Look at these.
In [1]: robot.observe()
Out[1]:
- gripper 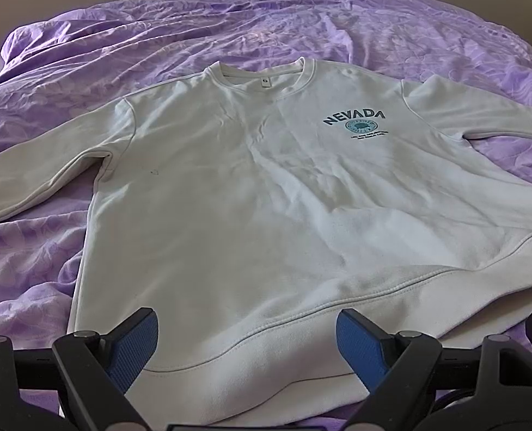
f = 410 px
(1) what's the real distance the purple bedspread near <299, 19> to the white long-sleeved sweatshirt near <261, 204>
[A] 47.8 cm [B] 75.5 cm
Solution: [B]
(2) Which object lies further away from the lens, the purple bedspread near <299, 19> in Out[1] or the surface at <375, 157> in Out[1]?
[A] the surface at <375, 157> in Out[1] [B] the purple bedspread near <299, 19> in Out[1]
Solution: [B]
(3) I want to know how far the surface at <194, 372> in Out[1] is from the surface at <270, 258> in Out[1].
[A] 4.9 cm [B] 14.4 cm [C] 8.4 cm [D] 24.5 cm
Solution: [B]
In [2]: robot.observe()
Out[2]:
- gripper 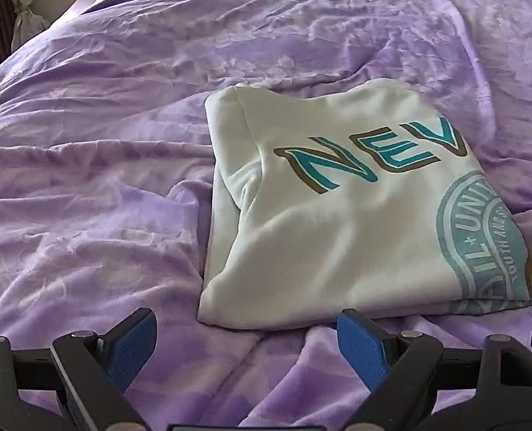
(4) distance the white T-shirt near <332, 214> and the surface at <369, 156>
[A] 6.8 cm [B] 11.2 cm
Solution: [B]
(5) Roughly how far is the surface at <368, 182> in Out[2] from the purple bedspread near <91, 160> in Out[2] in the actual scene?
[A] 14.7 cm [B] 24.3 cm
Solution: [B]
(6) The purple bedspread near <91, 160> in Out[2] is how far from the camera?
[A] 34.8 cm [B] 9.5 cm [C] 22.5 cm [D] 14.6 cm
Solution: [A]
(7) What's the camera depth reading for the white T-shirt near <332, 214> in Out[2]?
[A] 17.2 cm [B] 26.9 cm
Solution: [B]
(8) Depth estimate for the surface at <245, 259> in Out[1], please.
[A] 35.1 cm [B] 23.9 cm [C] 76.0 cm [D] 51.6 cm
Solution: [A]
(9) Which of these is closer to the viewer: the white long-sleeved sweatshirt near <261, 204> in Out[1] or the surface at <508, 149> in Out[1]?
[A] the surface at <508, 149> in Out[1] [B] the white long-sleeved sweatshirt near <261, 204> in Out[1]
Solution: [B]
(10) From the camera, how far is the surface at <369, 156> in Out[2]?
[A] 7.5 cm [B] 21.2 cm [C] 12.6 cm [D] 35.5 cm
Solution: [D]
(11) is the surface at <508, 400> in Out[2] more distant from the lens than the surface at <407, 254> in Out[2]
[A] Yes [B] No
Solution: [B]
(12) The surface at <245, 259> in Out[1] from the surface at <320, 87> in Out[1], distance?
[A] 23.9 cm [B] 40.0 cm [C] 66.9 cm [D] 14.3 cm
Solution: [B]
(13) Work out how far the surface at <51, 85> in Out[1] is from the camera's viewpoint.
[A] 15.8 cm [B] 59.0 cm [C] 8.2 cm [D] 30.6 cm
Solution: [B]
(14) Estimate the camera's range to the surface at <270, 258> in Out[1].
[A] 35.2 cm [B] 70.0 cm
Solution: [A]
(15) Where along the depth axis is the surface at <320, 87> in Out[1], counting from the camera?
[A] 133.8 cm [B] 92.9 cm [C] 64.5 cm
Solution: [C]
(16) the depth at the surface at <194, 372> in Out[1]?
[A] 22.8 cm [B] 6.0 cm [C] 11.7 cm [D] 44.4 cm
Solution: [A]
